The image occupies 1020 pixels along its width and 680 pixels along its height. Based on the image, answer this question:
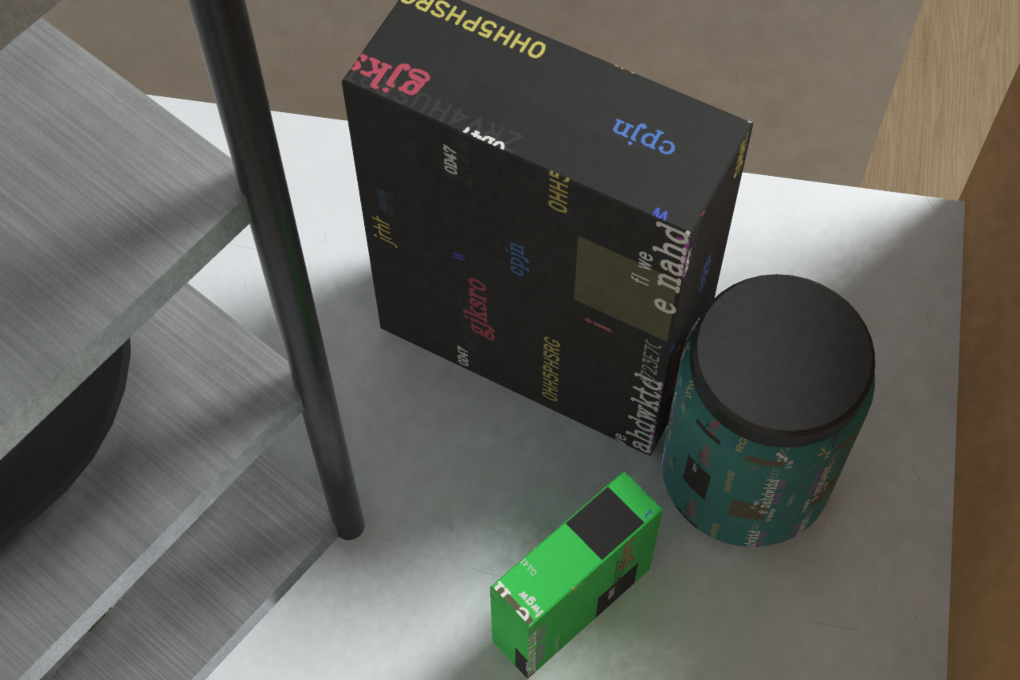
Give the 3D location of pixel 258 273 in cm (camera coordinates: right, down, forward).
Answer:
(-13.2, -3.5, 86.3)

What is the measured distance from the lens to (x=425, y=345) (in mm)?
836

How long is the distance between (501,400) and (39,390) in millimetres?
364

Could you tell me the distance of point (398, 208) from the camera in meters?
0.725

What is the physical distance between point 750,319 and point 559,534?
12.4 centimetres

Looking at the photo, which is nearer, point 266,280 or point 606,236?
point 266,280

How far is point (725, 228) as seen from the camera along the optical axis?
706 mm

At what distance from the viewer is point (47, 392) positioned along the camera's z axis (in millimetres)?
496

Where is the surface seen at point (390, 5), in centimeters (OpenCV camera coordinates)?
(-10.1, -28.1, 138.4)

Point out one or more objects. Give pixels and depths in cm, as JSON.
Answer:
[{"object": "box", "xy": [539, 210], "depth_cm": 66.5}]

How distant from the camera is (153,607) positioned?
2.506 feet

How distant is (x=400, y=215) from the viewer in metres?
0.730

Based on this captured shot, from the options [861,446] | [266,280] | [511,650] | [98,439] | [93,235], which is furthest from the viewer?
[861,446]

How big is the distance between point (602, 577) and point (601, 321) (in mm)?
113

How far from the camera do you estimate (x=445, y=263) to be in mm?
748

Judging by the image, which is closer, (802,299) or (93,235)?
(93,235)

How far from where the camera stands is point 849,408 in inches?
26.86

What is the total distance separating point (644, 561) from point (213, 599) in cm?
20.1
